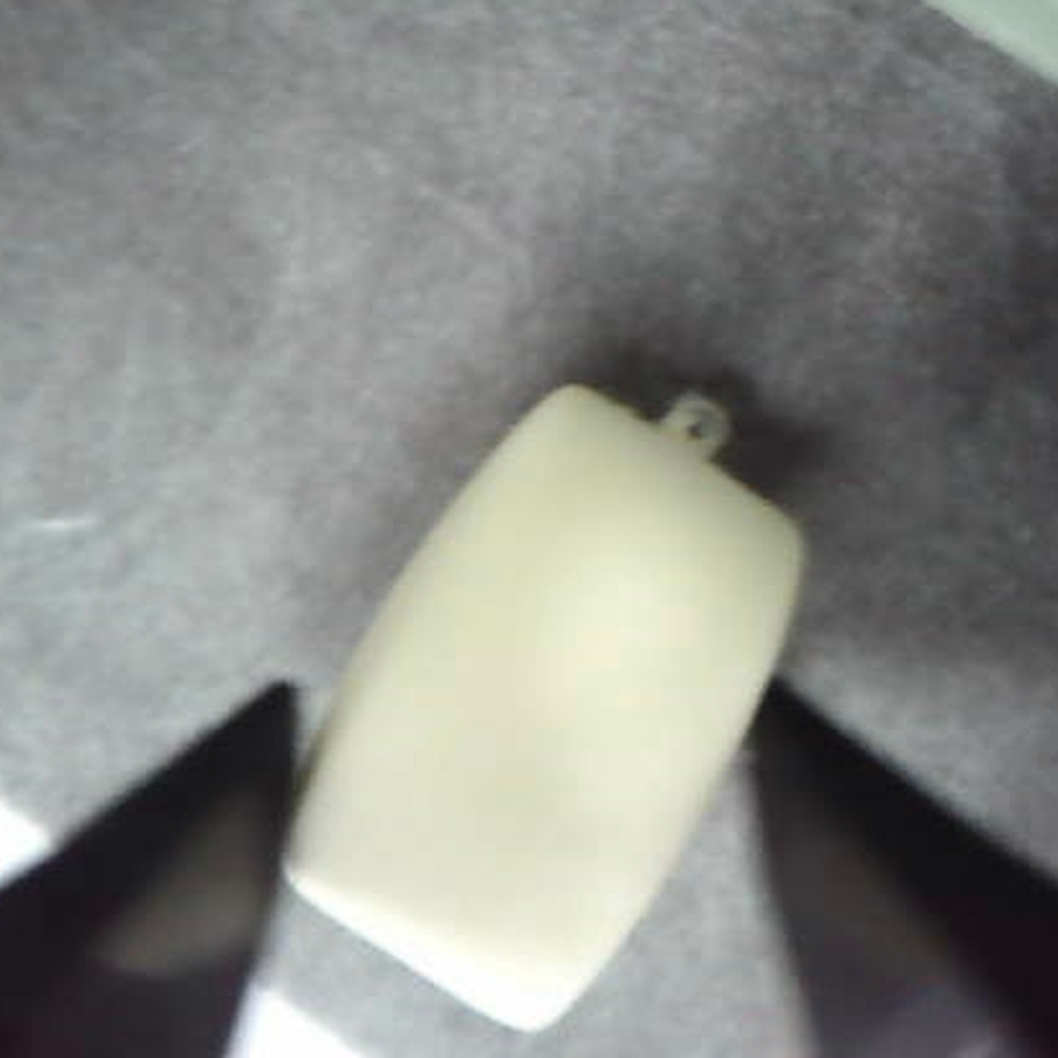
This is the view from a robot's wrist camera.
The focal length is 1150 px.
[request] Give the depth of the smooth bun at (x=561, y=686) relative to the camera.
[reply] Approximately 4.1 inches
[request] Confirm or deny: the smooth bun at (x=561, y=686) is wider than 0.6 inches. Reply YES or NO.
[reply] YES
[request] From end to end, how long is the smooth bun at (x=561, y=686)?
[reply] Approximately 2.5 inches
